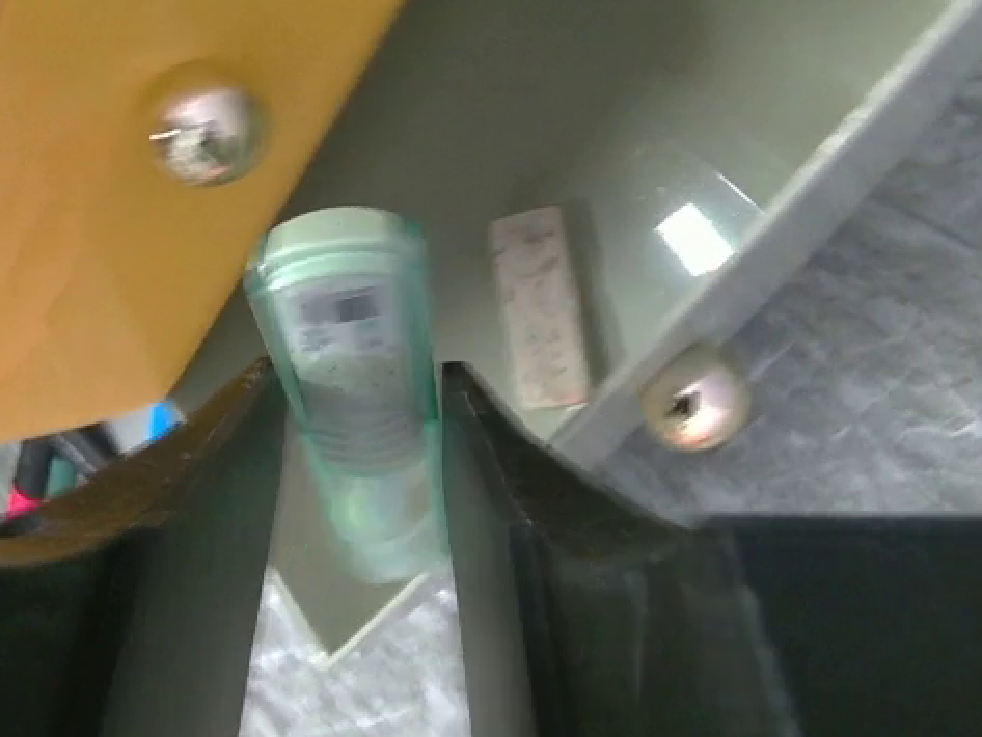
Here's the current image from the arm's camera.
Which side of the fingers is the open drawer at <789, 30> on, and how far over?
10.9 centimetres right
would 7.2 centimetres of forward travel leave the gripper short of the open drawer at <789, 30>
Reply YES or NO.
YES
